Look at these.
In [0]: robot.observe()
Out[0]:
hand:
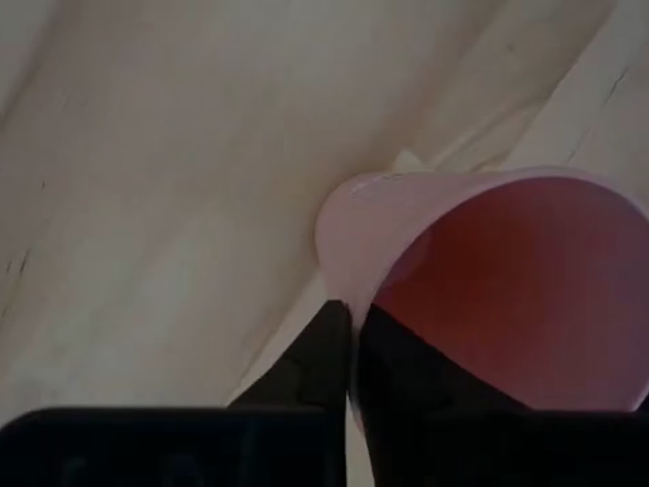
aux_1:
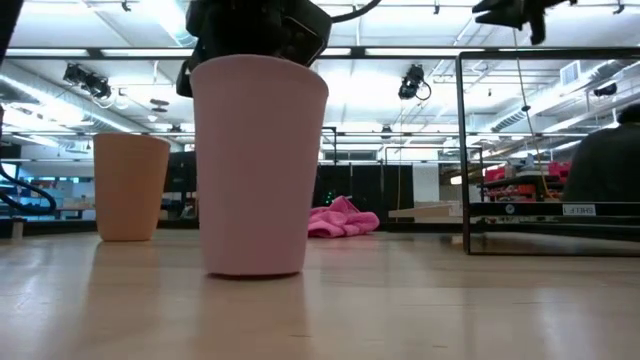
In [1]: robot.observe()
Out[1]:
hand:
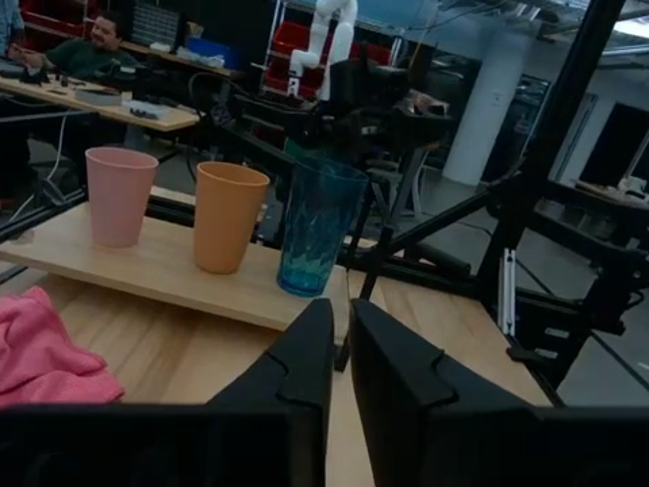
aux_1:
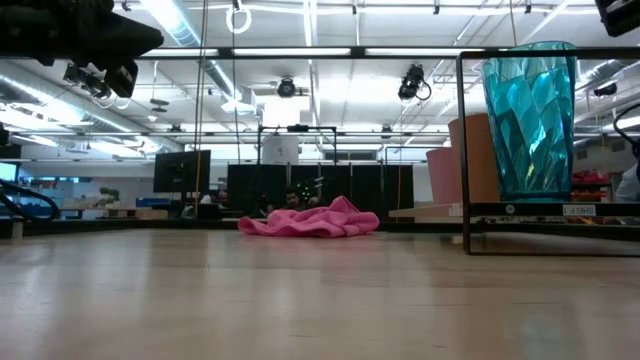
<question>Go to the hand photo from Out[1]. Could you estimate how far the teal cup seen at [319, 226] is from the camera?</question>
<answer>Roughly 51 cm from the viewpoint.</answer>
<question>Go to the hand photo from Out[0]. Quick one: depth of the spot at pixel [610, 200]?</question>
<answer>About 10 cm from the camera.</answer>
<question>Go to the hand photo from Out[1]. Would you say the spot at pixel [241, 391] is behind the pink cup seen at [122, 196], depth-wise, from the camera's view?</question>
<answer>no</answer>
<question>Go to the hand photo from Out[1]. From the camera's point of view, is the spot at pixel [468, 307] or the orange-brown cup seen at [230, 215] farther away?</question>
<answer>It would be the spot at pixel [468, 307].</answer>
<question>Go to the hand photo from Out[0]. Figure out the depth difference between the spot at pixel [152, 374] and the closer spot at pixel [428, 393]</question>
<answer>Close to 14 cm.</answer>
